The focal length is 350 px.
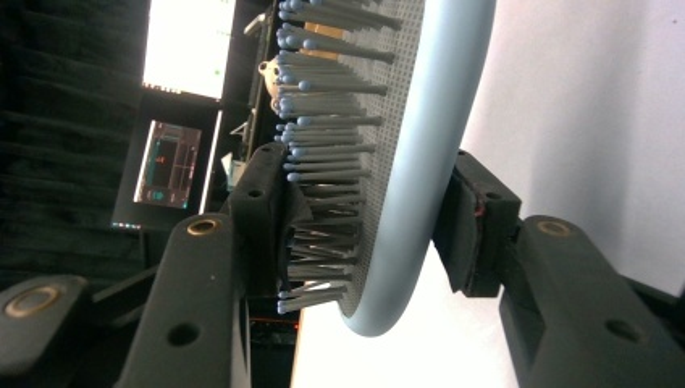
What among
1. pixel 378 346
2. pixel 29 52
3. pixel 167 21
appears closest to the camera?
pixel 378 346

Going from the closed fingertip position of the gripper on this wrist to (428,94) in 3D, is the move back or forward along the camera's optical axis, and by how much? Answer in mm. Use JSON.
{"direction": "back", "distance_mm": 33}

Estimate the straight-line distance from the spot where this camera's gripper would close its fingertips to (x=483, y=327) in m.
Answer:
0.10

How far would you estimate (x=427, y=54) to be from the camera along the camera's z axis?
73 millimetres

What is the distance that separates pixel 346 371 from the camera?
0.28 m

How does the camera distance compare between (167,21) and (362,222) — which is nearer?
(362,222)

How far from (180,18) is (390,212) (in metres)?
1.82

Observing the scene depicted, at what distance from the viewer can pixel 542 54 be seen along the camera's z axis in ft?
0.48

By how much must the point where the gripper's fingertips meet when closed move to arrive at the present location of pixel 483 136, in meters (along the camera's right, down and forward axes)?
(0.065, -0.024, 0.066)

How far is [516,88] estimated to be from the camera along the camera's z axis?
158 millimetres

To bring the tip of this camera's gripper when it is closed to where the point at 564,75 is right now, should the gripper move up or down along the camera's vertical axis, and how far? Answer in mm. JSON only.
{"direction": "up", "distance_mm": 42}

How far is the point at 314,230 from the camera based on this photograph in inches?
3.85

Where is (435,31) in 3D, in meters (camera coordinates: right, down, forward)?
(0.019, -0.034, 0.072)

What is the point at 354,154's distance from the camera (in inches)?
3.89

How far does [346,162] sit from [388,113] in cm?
1.9

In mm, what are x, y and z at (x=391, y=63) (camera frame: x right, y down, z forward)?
(12, -32, 85)

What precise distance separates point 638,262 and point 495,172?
7.0 cm

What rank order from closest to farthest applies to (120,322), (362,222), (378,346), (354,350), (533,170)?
(120,322) < (362,222) < (533,170) < (378,346) < (354,350)

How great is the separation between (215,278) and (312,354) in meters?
0.35

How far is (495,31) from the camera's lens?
0.18 m

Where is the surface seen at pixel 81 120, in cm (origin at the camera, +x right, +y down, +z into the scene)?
(-151.1, -42.8, 200.7)

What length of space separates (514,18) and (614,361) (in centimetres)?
16.6

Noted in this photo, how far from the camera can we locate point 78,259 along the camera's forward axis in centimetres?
206.7

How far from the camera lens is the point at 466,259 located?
85 millimetres

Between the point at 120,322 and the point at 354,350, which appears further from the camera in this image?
the point at 354,350

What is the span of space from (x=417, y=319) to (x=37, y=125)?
254.8 centimetres

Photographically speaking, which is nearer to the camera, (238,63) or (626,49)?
(626,49)
